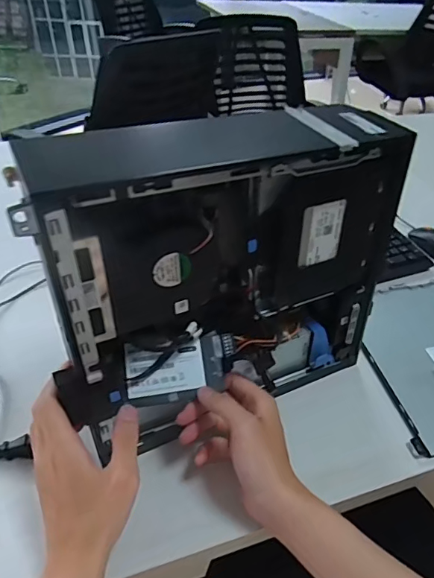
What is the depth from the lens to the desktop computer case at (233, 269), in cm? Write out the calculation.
Edge pixels: (7, 215), (396, 215)
Actual span across the line of sight ≈ 36.1 cm
Span in the image = 396 - 7 = 389 px
Focal length ≈ 470 px
Distance = focal length × actual span / span in the image = 470 × 36.1 / 389 = 43.6 cm
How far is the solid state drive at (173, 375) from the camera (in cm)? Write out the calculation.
Edge pixels: (126, 377), (221, 362)
Actual span across the line of sight ≈ 9.1 cm
Span in the image = √((221 - 126)² + (377 - 362)²) = 96 px
Distance = focal length × actual span / span in the image = 470 × 9.1 / 96 = 44.6 cm
